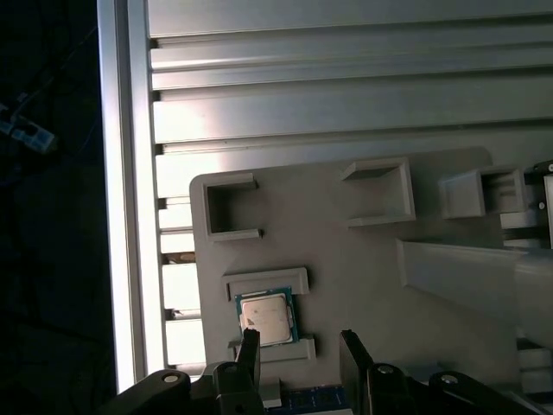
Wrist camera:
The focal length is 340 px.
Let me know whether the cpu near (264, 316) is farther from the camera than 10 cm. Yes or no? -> Yes
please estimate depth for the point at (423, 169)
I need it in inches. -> ~9.6 in
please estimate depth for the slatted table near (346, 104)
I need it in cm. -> ~25.2 cm
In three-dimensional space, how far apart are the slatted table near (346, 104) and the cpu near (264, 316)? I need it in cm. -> ~16.2 cm
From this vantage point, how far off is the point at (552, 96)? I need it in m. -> ~0.253 m
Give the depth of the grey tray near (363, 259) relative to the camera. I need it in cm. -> ~24.0 cm
